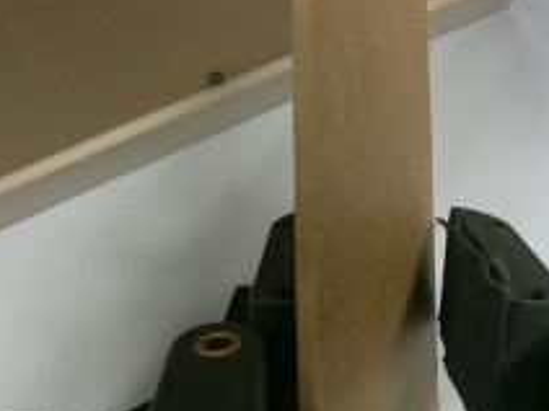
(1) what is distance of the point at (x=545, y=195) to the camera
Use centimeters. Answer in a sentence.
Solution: From the lens, the point at (x=545, y=195) is about 17.9 cm away.
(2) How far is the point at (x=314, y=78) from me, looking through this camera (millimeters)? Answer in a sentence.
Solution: The z-distance from the camera to the point at (x=314, y=78) is 68 mm.
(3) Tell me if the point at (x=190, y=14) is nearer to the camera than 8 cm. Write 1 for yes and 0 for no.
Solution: 0
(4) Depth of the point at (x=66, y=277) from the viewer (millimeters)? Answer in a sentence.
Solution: The depth of the point at (x=66, y=277) is 178 mm.
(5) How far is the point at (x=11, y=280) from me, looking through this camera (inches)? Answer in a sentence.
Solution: The point at (x=11, y=280) appears at a camera distance of 7.0 in.
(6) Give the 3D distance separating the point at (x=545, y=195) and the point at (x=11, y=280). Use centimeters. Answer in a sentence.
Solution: A straight line from the point at (x=545, y=195) to the point at (x=11, y=280) would be 17.2 cm long.
